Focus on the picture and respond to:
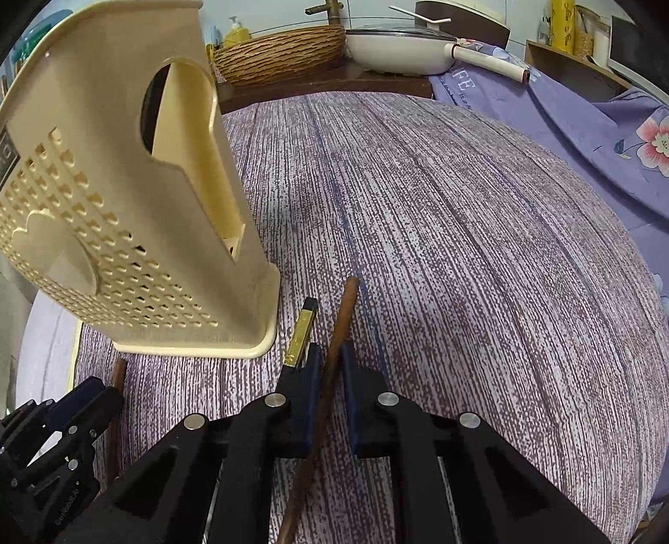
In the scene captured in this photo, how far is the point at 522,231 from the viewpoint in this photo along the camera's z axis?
16.4cm

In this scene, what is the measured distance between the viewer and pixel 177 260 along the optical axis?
0.230ft

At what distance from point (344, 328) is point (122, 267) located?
4.16 inches

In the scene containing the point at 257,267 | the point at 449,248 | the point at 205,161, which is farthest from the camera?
the point at 449,248

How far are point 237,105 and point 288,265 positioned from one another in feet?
1.95

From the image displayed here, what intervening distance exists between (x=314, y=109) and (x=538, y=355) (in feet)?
1.31

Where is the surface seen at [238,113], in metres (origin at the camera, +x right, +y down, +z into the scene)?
(-0.164, -0.274, 0.374)

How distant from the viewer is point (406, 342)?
0.13 m

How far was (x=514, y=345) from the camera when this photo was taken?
11.7 cm

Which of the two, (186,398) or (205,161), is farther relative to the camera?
(186,398)

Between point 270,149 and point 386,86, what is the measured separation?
390mm

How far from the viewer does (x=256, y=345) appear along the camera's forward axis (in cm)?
13.0

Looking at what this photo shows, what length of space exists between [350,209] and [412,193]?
2.10 inches

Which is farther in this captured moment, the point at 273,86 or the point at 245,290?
the point at 273,86

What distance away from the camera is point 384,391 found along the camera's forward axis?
0.08 metres

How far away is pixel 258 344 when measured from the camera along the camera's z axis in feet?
0.43

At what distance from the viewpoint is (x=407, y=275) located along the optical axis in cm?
15.1

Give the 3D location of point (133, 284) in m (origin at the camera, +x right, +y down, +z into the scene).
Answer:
(-0.074, 0.004, 0.077)

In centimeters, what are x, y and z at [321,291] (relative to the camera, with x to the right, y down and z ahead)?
(-0.8, 1.1, 15.3)

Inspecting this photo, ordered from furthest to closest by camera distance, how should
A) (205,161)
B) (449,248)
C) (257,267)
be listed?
(449,248) → (257,267) → (205,161)

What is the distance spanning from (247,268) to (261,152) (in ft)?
0.69

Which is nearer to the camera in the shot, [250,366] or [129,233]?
[129,233]

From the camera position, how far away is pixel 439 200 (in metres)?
0.19
